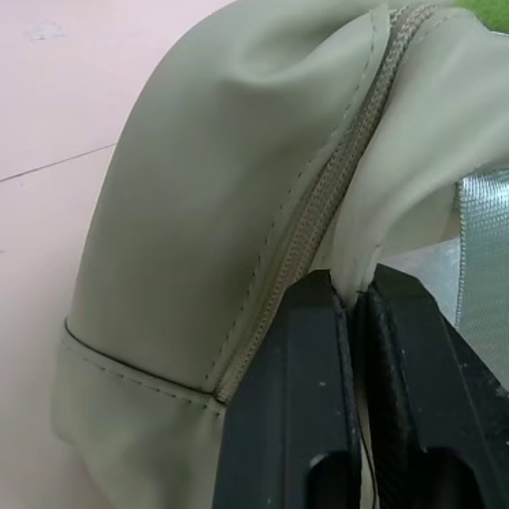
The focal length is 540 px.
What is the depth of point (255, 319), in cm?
10.9
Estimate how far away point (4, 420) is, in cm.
16.6
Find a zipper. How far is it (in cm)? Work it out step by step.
Position in the image: (320, 201)
Opposite edges: (220, 399), (417, 5)
Size in the image = √((417 − 220)² + (399 − 5)²) = 441 px
Physical size ≈ 9.1 cm
Depth = focal length × physical size ÷ size in the image = 540 × 9.1 ÷ 441 = 11.1 cm
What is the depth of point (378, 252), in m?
0.091
